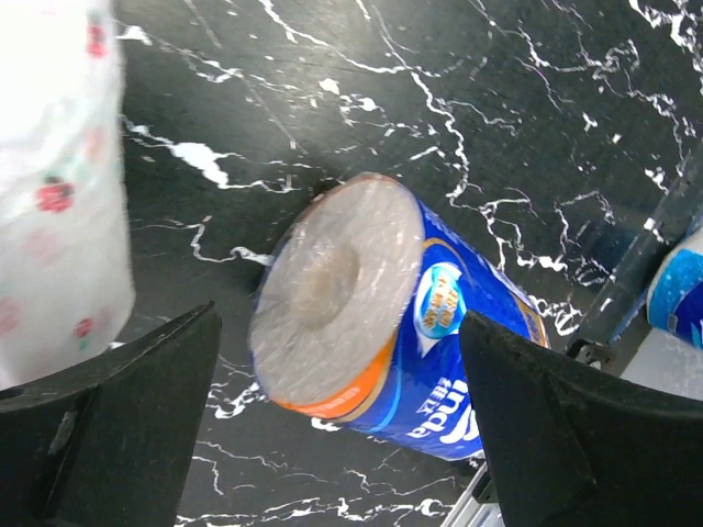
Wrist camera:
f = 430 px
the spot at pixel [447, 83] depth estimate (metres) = 0.225
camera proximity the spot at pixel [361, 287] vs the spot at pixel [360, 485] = spot at pixel [361, 287]
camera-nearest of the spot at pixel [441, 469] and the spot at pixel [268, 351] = spot at pixel [268, 351]
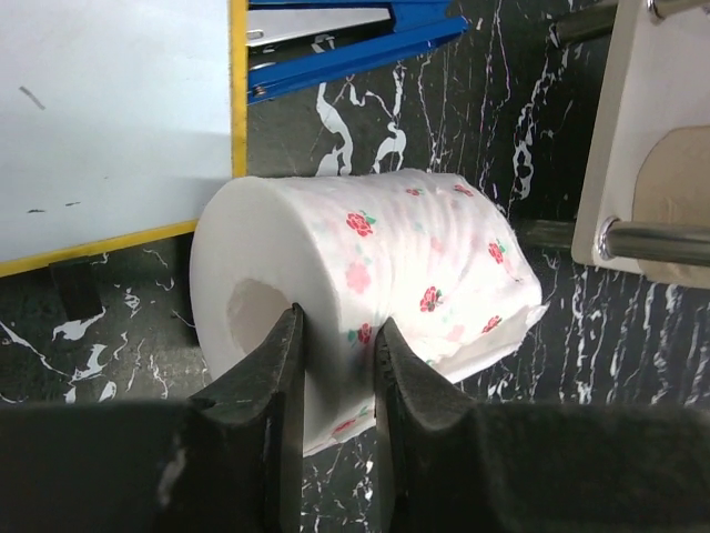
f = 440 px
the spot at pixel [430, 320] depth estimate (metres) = 0.155
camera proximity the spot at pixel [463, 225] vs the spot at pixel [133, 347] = spot at pixel [463, 225]
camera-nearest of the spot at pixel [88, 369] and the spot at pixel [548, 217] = spot at pixel [88, 369]
